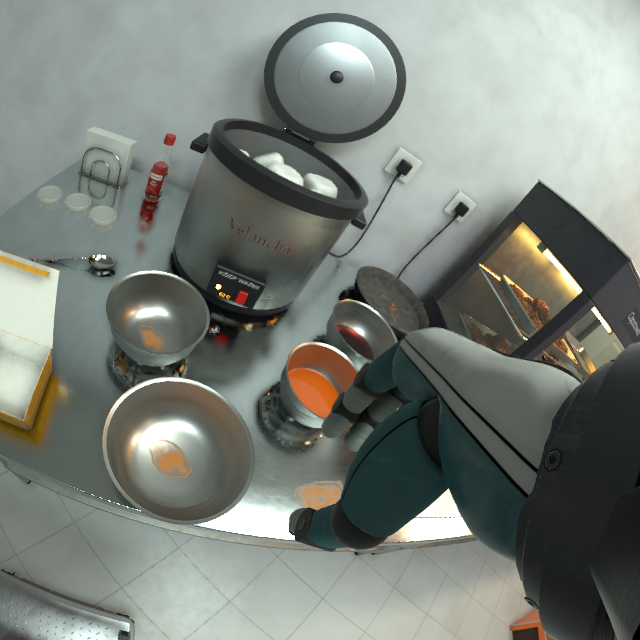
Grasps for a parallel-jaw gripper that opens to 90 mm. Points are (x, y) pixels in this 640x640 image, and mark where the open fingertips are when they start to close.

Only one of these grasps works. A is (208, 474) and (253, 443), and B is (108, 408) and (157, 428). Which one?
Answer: B

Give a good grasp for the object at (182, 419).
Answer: [[94, 419], [155, 439]]

